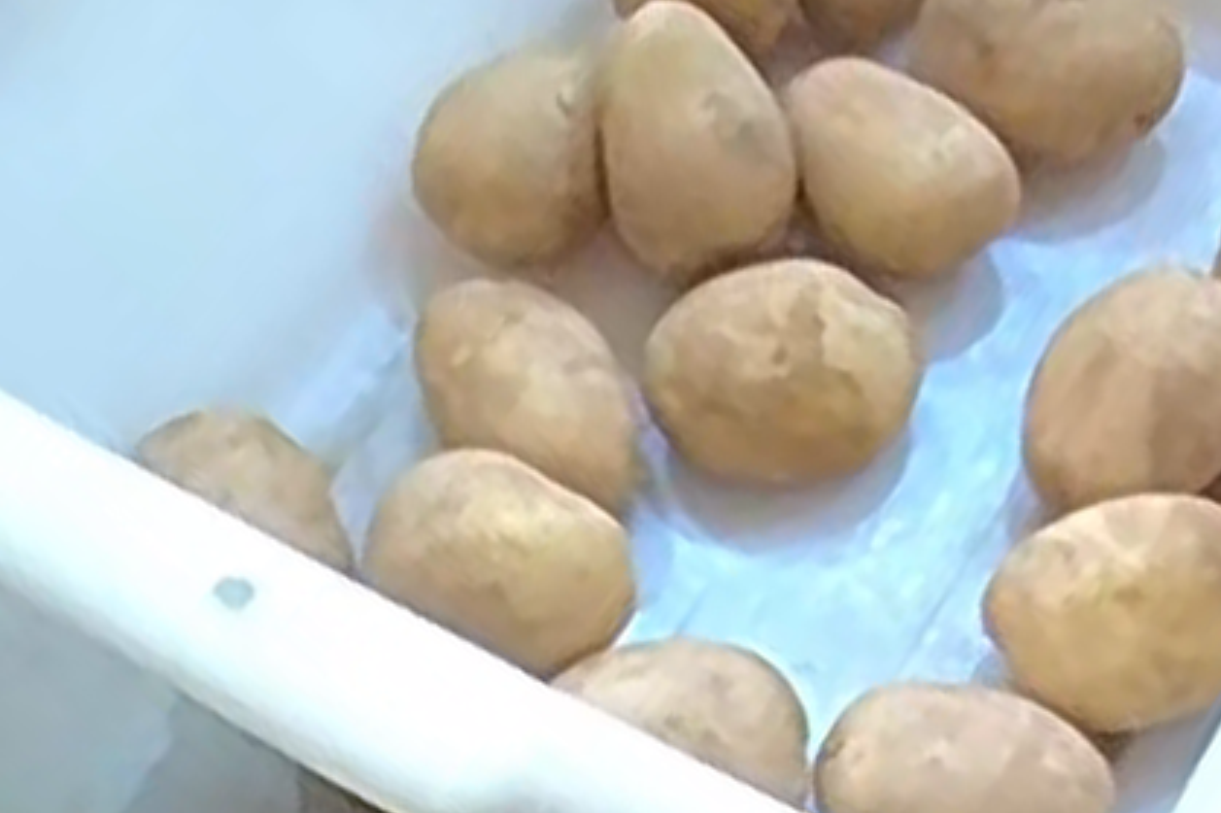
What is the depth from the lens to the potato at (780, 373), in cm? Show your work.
Opposite edges: (641, 373), (920, 373)
True size across the view ≈ 8.1 cm
Size in pixels = 920 − 641 = 279 px
Focal length ≈ 2170 px
Depth = focal length × true size / size in pixels = 2170 × 8.1 / 279 = 63.0 cm
